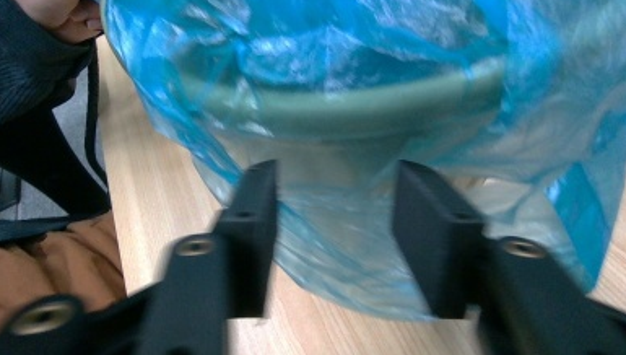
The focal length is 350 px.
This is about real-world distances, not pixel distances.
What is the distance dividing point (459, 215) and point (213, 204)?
270 mm

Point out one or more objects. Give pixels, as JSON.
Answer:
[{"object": "hanging bag", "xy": [322, 43]}]

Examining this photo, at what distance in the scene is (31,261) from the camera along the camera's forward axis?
0.312m

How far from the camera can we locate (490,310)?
6.7 centimetres

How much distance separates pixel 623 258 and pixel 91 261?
0.431 m

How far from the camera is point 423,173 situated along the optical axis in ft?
0.306

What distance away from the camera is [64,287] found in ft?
1.033

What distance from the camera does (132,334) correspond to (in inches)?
2.44

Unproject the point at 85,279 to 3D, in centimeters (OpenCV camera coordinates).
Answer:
(-21.0, 9.4, 31.8)

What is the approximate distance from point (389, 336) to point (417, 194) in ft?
0.602

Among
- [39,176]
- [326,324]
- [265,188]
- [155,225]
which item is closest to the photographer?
[265,188]

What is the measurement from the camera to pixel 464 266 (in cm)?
7.4

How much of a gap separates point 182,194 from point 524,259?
308 millimetres

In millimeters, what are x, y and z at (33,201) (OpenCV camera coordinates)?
(-1003, 85, 1228)

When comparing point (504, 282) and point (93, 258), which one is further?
point (93, 258)

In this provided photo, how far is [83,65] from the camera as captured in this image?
0.334 meters

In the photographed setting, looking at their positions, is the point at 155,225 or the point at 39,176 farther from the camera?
the point at 39,176

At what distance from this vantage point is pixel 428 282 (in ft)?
0.266
